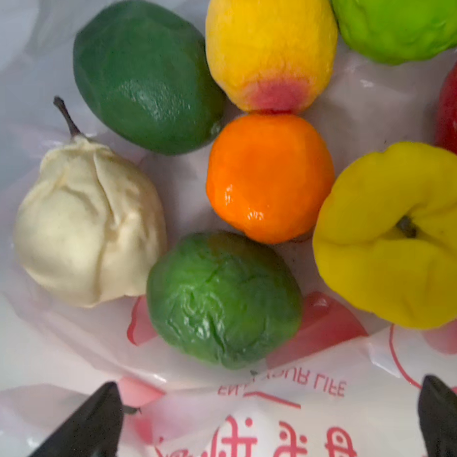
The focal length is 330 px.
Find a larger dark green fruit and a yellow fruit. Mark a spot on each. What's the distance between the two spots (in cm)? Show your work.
Larger dark green fruit: pixel (147, 86), depth ≈ 15.4 cm
Yellow fruit: pixel (269, 21), depth ≈ 13.7 cm
Offset across the image ≈ 6.0 cm
Depth offset = 15.4 - 13.7 = 1.7 cm
Straight-line distance = √(offset across the image² + depth offset²) = √(6.0² + 1.7²) = 6.2 cm
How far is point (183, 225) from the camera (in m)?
0.205
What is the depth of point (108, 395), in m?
0.086
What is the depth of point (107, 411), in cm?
8.5
